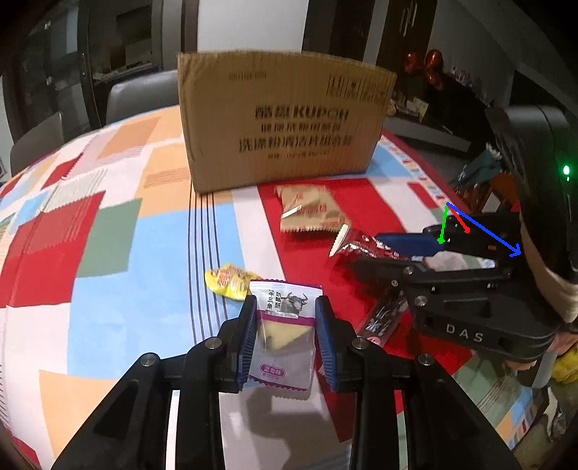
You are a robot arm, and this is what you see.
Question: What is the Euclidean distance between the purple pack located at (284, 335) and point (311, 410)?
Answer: 2.7 inches.

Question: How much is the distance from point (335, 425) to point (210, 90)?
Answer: 10.7 inches.

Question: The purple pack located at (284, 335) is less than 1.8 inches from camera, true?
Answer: No.

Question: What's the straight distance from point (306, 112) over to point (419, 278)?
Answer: 7.1 inches.

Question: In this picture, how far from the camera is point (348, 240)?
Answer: 6.6 inches.

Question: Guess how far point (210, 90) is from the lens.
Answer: 5.7 inches.

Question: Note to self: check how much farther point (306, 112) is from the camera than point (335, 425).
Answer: 3.1 inches.

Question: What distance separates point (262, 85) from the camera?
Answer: 6.2 inches.

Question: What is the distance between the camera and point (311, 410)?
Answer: 4.7 inches.

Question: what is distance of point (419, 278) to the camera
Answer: 4.1 inches.

